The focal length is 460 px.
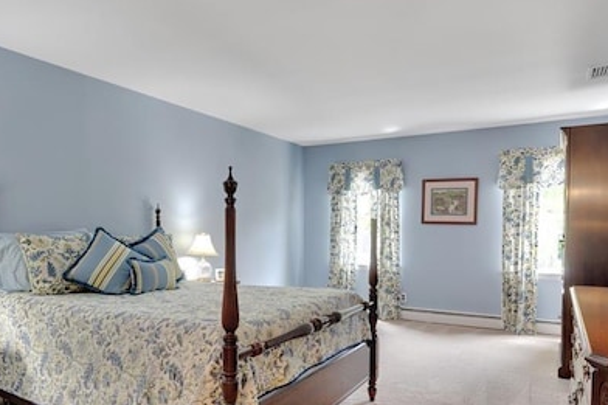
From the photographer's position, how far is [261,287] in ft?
11.3

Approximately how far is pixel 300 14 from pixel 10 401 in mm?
3055

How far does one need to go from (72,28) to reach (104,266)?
1567 millimetres

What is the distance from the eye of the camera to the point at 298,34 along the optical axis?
3106 mm

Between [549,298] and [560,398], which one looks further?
[549,298]

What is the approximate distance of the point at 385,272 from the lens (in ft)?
20.7

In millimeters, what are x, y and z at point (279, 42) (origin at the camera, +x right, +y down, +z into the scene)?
(-170, -1085, 3235)

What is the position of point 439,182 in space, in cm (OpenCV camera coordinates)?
(179, -25, 615)

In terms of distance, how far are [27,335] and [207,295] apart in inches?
44.4

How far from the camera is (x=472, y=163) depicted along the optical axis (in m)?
5.99

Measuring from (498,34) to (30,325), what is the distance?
352 cm

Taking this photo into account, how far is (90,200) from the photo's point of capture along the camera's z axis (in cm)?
390

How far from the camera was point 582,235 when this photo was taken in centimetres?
382

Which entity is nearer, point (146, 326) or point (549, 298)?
point (146, 326)

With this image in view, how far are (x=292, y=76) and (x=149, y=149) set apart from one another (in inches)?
64.1

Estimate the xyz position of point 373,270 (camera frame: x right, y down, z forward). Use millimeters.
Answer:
(498, 503, 3307)

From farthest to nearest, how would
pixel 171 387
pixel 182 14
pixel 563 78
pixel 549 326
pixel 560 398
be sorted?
pixel 549 326 → pixel 563 78 → pixel 560 398 → pixel 182 14 → pixel 171 387

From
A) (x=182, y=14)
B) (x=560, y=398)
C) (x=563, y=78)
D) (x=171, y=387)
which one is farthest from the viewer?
(x=563, y=78)

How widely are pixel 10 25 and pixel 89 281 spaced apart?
1717 millimetres

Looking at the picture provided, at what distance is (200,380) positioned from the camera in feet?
6.35

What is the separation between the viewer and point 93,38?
3152 mm

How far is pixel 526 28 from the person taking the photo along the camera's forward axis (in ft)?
10.0

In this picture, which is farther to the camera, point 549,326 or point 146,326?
point 549,326
